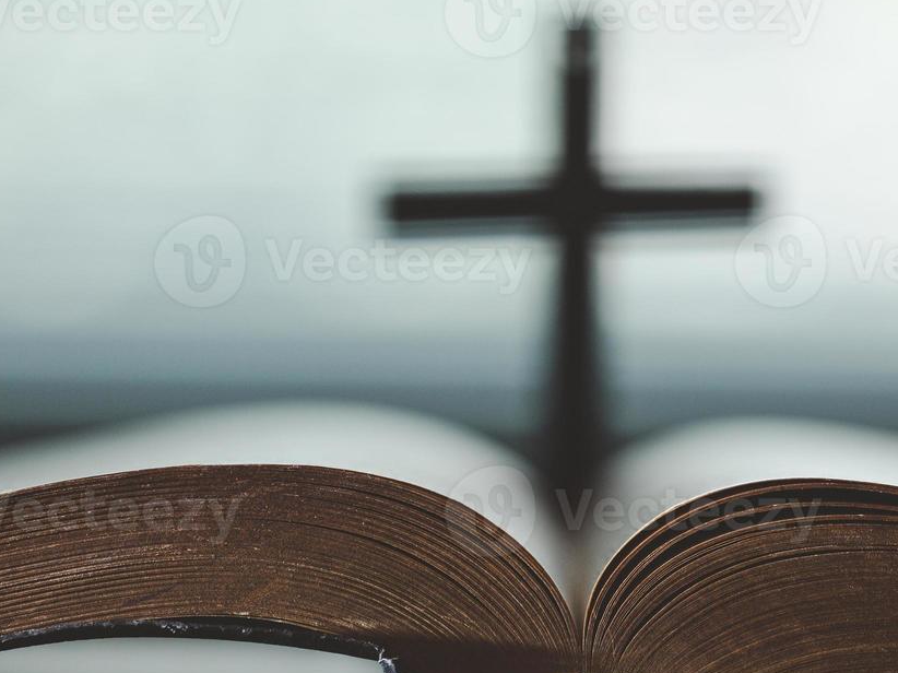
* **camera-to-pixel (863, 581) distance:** 12.3 inches
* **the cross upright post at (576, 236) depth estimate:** 13.2 inches
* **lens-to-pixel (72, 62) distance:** 13.5 inches
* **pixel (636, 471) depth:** 13.1 inches
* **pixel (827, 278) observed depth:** 13.1 inches
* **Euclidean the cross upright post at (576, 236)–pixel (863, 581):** 4.6 inches
